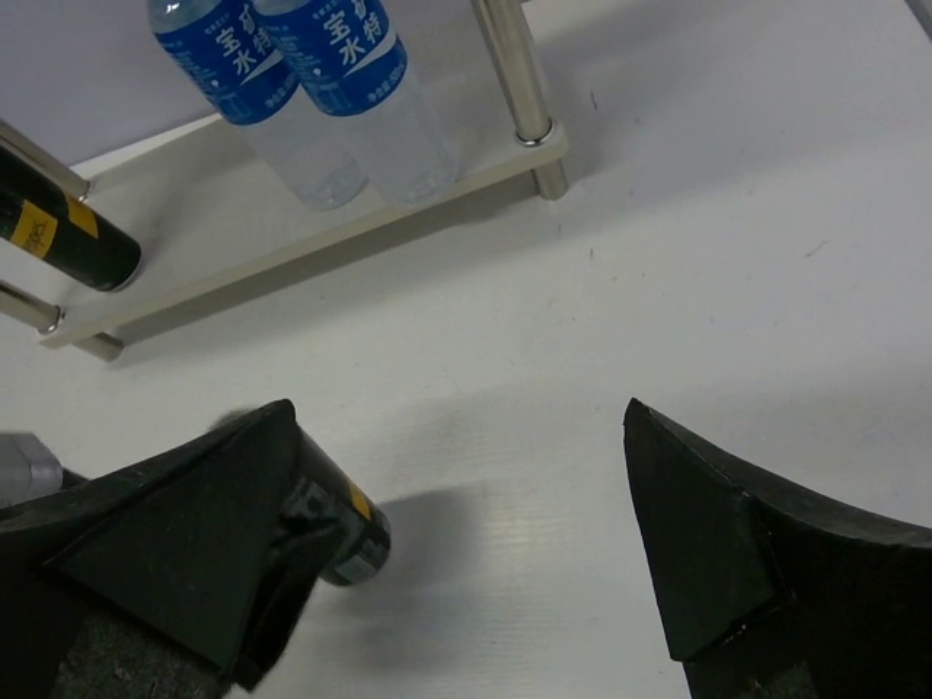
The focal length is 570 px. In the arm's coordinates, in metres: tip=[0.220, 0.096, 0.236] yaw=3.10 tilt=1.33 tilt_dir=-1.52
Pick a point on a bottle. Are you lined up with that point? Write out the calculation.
Bottle: pixel (341, 44)
Spot straight below the gripper: (600, 532)
Gap right in the image ≈ -0.088 m
Gap up in the image ≈ 0.229 m
Image right, in the arm's axes = (cos(yaw), sin(yaw)) = (cos(3.10), sin(3.10)) = (-0.999, 0.042)
Image up, in the arm's axes = (-sin(yaw), cos(yaw)) = (-0.042, -0.999)
Move = gap right × image right + gap up × image up = -0.088 × (-0.999, 0.042) + 0.229 × (-0.042, -0.999) = (0.078, -0.232) m
New position = tip + move = (0.220, 0.096) + (0.078, -0.232) = (0.298, -0.136) m
Distance to move = √(0.078² + (-0.232)²) = 0.245 m
Lined up (within 0.02 m)? 0.245 ≥ 0.02, so no
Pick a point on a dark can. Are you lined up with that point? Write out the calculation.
Dark can: pixel (44, 219)
Spot straight below the gripper: (600, 532)
Gap right in the image ≈ -0.374 m
Gap up in the image ≈ 0.219 m
Image right, in the arm's axes = (cos(yaw), sin(yaw)) = (cos(3.10), sin(3.10)) = (-0.999, 0.042)
Image up, in the arm's axes = (-sin(yaw), cos(yaw)) = (-0.042, -0.999)
Move = gap right × image right + gap up × image up = -0.374 × (-0.999, 0.042) + 0.219 × (-0.042, -0.999) = (0.364, -0.234) m
New position = tip + move = (0.220, 0.096) + (0.364, -0.234) = (0.584, -0.138) m
Distance to move = √(0.364² + (-0.234)²) = 0.433 m
Lined up (within 0.02 m)? 0.433 ≥ 0.02, so no
